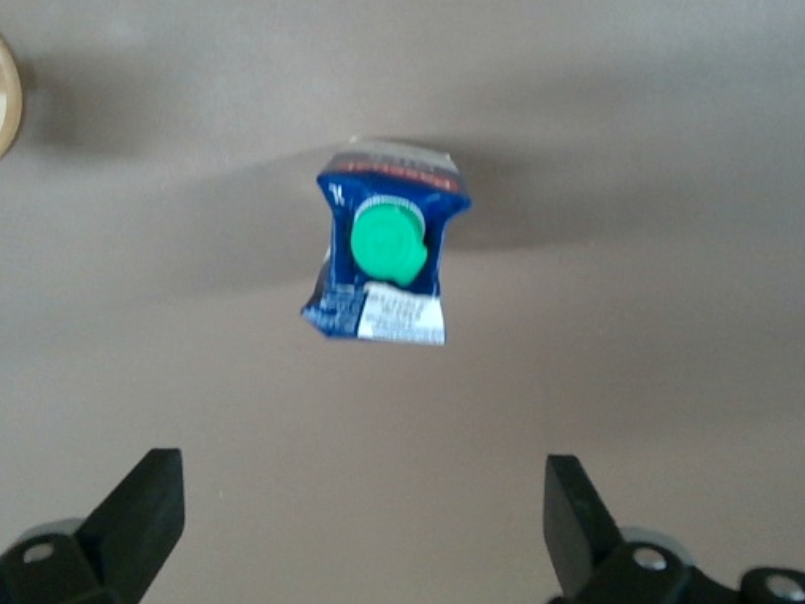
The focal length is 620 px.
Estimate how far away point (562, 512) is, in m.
0.13
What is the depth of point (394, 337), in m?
0.28
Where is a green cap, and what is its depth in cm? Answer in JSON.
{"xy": [386, 240], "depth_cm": 26.2}
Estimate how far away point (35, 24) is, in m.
0.43
